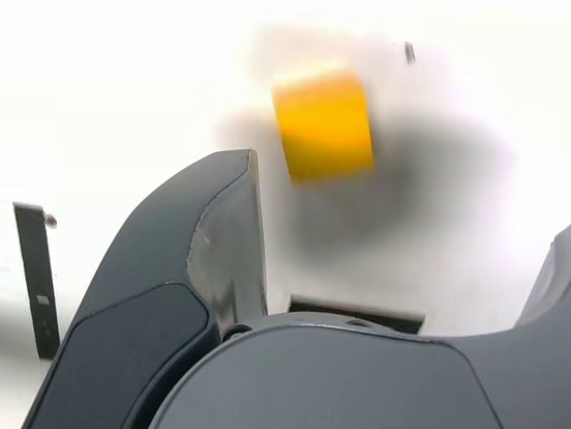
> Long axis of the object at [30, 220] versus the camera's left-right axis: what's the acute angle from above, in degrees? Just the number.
80
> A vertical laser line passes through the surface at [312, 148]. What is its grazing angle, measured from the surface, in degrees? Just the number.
86
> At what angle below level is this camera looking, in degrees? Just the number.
59
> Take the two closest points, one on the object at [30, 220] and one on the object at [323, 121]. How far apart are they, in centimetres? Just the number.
16.5
